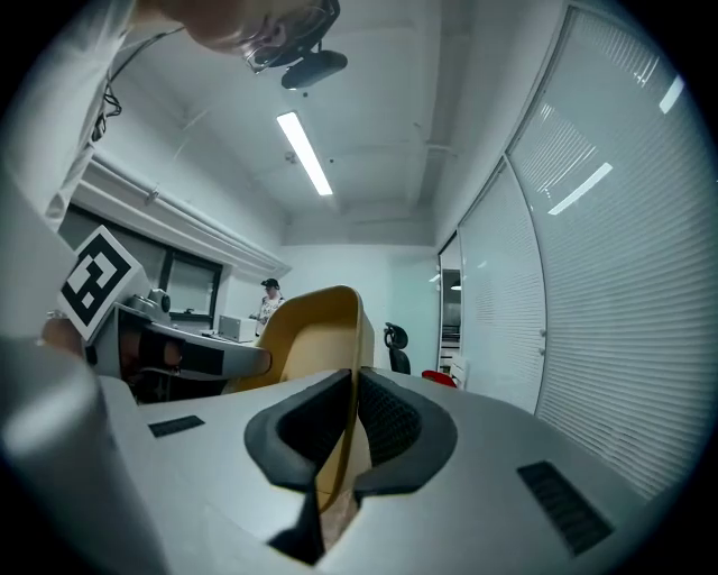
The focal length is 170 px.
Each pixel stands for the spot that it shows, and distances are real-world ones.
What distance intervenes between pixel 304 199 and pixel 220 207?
150.9 cm

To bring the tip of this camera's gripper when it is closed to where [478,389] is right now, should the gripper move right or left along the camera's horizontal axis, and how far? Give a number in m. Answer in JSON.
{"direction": "right", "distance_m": 0.994}

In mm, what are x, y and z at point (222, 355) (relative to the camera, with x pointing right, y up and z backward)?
(-102, -55, -102)

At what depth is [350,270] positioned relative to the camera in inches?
114.96

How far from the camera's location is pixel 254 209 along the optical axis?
8.385 feet

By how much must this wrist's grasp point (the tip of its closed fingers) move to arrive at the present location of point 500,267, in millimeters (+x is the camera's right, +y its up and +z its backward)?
(1031, 162, -906)

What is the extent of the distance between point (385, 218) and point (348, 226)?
714 millimetres

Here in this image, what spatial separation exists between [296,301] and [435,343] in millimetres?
2791

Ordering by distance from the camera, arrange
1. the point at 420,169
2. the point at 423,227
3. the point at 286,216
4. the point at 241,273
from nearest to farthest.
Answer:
the point at 420,169 < the point at 241,273 < the point at 423,227 < the point at 286,216

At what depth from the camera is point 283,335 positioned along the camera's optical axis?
0.524 ft

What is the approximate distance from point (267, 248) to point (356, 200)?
1.93 metres

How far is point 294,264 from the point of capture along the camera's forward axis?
3.15m

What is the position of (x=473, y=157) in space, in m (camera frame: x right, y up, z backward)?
(1.091, 1.187, -1.206)

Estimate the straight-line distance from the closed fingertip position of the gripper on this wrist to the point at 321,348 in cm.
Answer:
5.6

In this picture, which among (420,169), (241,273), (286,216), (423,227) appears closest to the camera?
(420,169)

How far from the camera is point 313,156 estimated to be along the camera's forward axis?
4.975ft

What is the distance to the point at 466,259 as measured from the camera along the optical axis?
1608mm

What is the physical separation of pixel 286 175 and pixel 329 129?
3.621 ft

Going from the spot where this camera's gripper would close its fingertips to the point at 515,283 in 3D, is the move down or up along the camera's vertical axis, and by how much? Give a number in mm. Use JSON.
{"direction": "up", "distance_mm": 49}

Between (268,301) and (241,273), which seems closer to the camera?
(268,301)

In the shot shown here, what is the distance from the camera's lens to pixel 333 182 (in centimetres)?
261.5

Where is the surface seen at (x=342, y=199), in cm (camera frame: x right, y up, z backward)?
(-30.9, 159.6, -303.9)

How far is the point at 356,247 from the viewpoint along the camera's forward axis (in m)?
3.00

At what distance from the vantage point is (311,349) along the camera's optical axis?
156 millimetres

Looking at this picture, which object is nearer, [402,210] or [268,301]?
[268,301]

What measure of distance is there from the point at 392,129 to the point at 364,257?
1.97m

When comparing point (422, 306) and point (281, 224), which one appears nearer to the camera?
point (422, 306)
